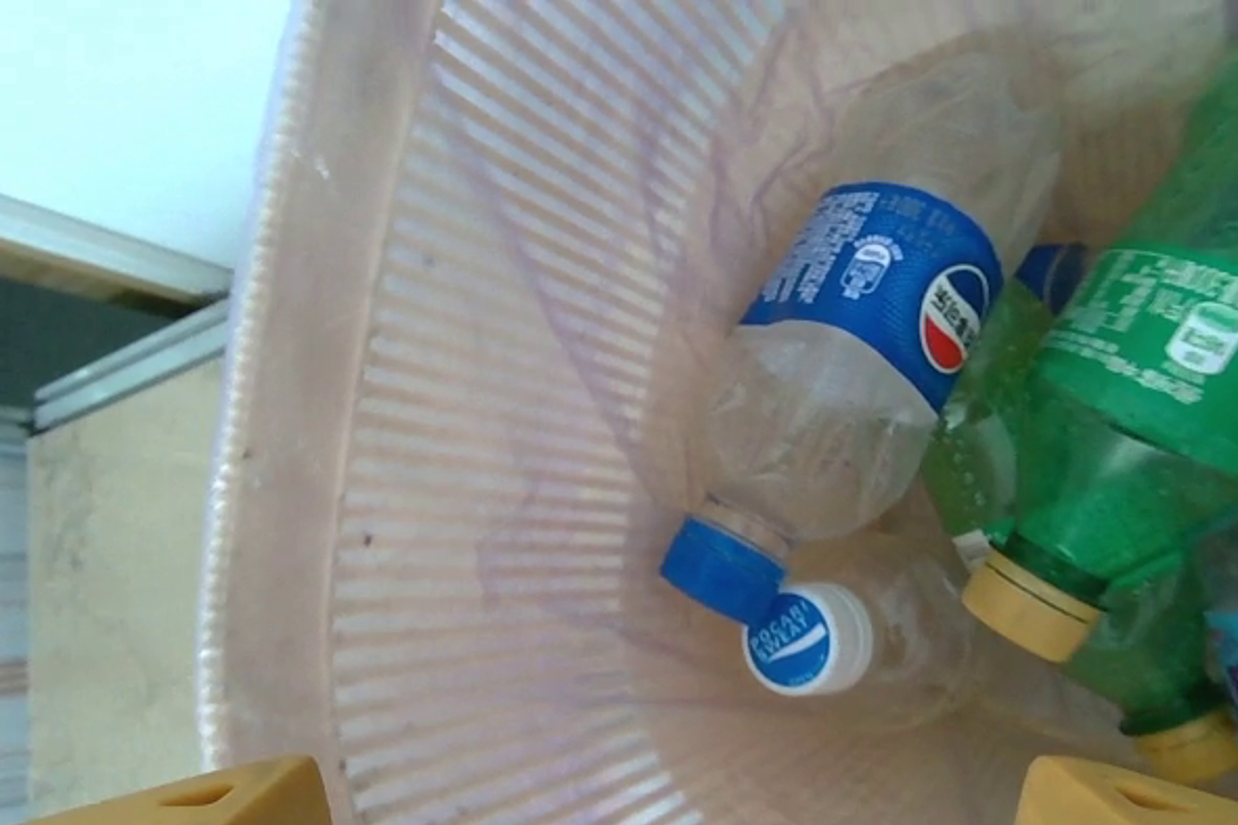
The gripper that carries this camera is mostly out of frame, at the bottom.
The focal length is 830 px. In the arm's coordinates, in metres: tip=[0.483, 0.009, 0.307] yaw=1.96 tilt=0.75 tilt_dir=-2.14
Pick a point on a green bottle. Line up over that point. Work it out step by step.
Green bottle: at (1184, 382)
Spot straight below the gripper: (959, 670)
Gap right in the picture ≈ 0.061 m
Gap up in the picture ≈ 0.068 m
Picture right, in the arm's axes = (cos(yaw), sin(yaw)) = (cos(1.96), sin(1.96)) = (-0.379, 0.925)
Picture up, in the arm's axes = (-sin(yaw), cos(yaw)) = (-0.925, -0.379)
Move = gap right · picture right + gap up · picture up = 0.061 · (-0.379, 0.925) + 0.068 · (-0.925, -0.379) = (-0.086, 0.031) m
New position = tip + move = (0.483, 0.009) + (-0.086, 0.031) = (0.397, 0.040) m
Length of the move = √((-0.086)² + 0.031²) = 0.091 m
Lined up already (within 0.02 m)? 0.091 ≥ 0.02, so no
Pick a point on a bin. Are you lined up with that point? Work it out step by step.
Bin: at (528, 204)
Spot straight below the gripper: (959, 670)
Gap right in the picture ≈ -0.054 m
Gap up in the picture ≈ 0.101 m
Picture right, in the arm's axes = (cos(yaw), sin(yaw)) = (cos(1.96), sin(1.96)) = (-0.379, 0.925)
Picture up, in the arm's axes = (-sin(yaw), cos(yaw)) = (-0.925, -0.379)
Move = gap right · picture right + gap up · picture up = -0.054 · (-0.379, 0.925) + 0.101 · (-0.925, -0.379) = (-0.073, -0.088) m
New position = tip + move = (0.483, 0.009) + (-0.073, -0.088) = (0.410, -0.079) m
Length of the move = √((-0.073)² + (-0.088)²) = 0.114 m
Lined up (within 0.02 m)? 0.114 ≥ 0.02, so no
